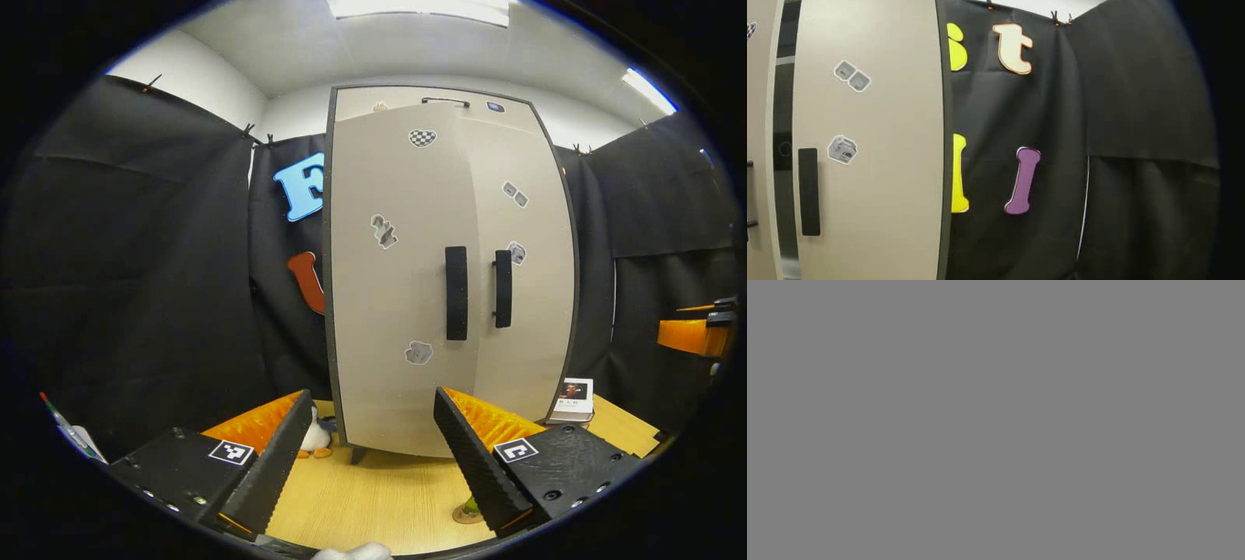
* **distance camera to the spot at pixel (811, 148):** 0.327m
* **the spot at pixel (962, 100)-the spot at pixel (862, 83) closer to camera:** the spot at pixel (862, 83)
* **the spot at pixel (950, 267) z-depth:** 0.957m
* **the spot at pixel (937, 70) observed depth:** 0.456m
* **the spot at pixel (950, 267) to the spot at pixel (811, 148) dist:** 0.837m
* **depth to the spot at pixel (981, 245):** 1.016m
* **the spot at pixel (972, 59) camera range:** 1.093m
